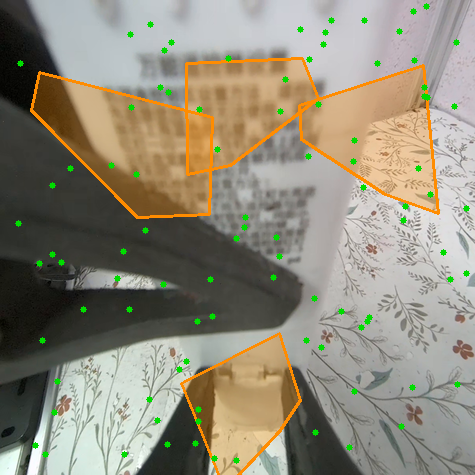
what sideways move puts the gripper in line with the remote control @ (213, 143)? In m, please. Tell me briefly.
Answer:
Roughly 0.005 m left.
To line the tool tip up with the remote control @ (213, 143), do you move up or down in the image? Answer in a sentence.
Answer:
It has to go up to point at the remote control @ (213, 143).
